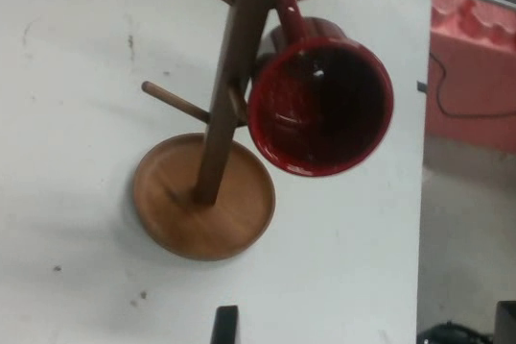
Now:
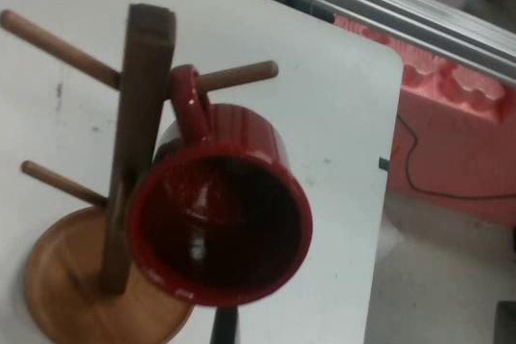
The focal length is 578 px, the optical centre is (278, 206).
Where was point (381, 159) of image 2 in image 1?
[419, 82]
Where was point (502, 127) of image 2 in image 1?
out of view
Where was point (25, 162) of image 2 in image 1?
[144, 83]
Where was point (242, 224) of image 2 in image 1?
[322, 123]
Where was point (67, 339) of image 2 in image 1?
[174, 243]
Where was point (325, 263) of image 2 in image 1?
[379, 174]
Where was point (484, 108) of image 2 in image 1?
[504, 41]
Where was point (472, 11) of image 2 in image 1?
out of view
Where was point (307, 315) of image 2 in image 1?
[368, 218]
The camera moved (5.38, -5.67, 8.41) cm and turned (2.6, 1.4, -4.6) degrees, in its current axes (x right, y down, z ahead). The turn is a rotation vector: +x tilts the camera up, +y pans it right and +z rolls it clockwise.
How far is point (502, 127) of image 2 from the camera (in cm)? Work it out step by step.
Same point in image 1: out of view, so can't triangulate
Depth by eye ≈ 119.1 cm
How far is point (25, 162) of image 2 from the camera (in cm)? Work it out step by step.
Same point in image 1: (144, 83)
Lens distortion: small
Corrected for the turn = (144, 83) rotated by (-2.6, -1.4, 4.6) degrees = (140, 99)
Shift in x = 140 − 25 = 115 px
Pixels from centre = 140 − 278 = -138 px
Depth = (focal length × move right − pixels from centre × move ahead) ÷ shift = (578 × 5.38 − (-138) × 8.41) ÷ 115 = (3109.64 − (-1160.58)) ÷ 115 = 4270.22 ÷ 115 = 37.1 cm
